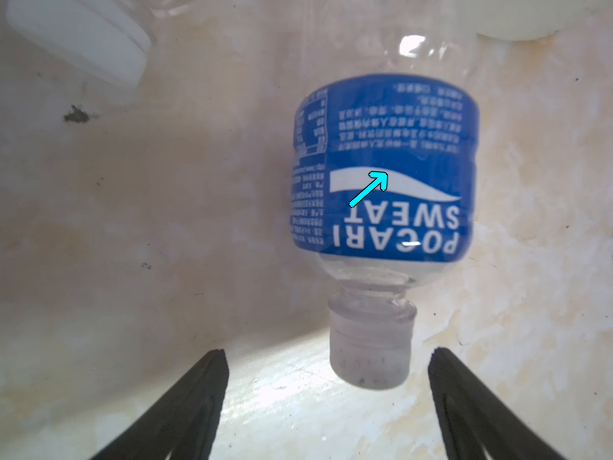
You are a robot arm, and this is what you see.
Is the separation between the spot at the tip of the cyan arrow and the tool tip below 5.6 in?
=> yes
